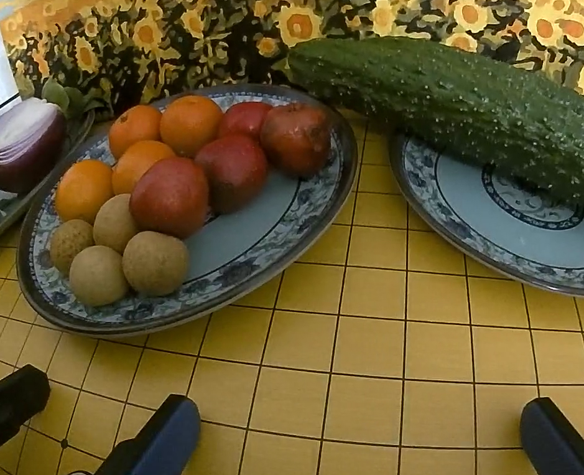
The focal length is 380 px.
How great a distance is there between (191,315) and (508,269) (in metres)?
0.107

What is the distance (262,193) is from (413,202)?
2.62 inches

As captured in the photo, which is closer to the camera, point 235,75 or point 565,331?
point 565,331

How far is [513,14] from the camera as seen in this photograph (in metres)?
0.173

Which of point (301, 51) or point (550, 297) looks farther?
point (301, 51)

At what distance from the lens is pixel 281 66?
23.7cm

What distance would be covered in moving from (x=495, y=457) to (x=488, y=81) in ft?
0.490

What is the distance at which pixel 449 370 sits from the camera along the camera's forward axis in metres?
0.111

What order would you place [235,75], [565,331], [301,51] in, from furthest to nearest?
[235,75]
[301,51]
[565,331]

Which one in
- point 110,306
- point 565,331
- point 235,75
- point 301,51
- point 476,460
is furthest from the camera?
point 235,75

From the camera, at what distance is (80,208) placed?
0.156 metres

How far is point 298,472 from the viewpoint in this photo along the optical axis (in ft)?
0.315

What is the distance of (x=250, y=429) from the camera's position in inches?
4.22

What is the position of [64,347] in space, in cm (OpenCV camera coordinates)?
(-9.9, 4.2, 13.8)

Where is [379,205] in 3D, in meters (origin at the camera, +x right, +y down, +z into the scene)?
(0.039, -0.015, 0.169)

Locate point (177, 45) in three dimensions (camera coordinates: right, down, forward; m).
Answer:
(-0.084, -0.134, 0.238)

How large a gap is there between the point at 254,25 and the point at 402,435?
9.34 inches

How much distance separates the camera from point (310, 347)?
12.5 cm

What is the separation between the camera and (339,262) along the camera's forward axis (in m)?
0.148

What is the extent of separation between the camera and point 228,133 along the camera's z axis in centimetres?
17.3

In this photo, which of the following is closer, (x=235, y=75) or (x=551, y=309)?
(x=551, y=309)

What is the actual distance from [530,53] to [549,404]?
209 millimetres
